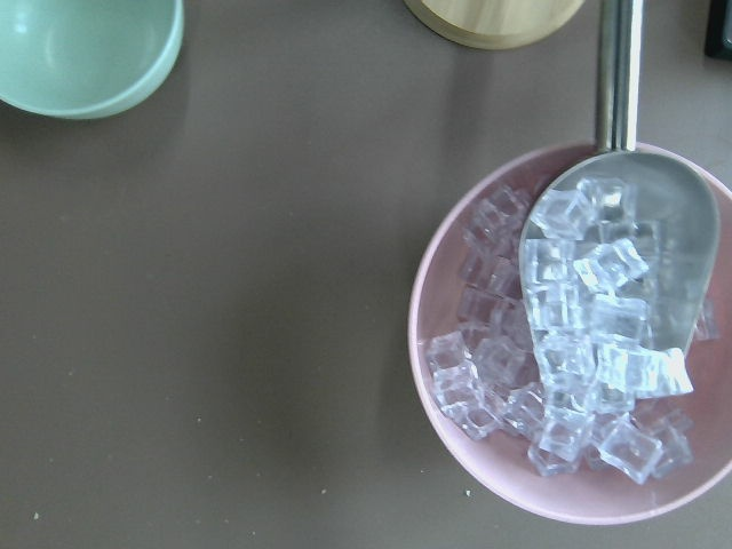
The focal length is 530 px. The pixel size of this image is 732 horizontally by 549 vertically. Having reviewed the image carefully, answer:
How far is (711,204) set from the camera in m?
0.261

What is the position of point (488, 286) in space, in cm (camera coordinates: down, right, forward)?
(0.9, 7.7, 33.4)

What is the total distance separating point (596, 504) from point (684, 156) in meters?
0.254

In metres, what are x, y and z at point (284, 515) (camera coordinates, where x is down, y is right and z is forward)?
(0.165, -0.057, 0.359)

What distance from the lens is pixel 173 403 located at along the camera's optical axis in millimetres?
358

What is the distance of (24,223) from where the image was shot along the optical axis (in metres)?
0.357

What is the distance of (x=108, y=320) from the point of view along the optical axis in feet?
1.173

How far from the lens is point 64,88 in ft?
1.136

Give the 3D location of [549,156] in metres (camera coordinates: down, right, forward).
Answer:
(-0.061, 0.095, 0.276)

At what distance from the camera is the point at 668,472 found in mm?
291

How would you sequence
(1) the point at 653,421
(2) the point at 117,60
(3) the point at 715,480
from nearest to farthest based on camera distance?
(3) the point at 715,480
(1) the point at 653,421
(2) the point at 117,60

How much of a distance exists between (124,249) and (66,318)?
6.0cm

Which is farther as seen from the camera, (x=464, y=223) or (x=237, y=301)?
(x=237, y=301)

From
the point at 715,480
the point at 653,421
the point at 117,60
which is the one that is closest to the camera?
the point at 715,480

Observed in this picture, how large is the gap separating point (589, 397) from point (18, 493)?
0.368m

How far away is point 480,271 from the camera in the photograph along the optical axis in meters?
0.336

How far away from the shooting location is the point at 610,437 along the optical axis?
28.6cm

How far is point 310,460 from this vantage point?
1.184ft

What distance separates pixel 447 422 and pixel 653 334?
0.120 meters

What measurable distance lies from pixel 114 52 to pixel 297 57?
122 mm

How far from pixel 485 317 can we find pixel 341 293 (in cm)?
9.8

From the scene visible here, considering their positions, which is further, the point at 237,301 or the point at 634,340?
the point at 237,301
